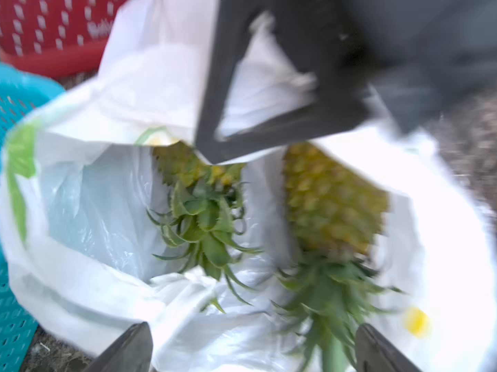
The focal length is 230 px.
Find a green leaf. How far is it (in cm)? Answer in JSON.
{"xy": [216, 252], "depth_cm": 20.0}
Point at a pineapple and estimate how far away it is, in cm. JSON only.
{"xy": [206, 206], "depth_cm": 19.2}
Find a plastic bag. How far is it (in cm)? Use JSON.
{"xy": [97, 122], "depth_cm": 10.7}
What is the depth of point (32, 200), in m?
0.11
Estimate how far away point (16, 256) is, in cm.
11.2
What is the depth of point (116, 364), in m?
0.07
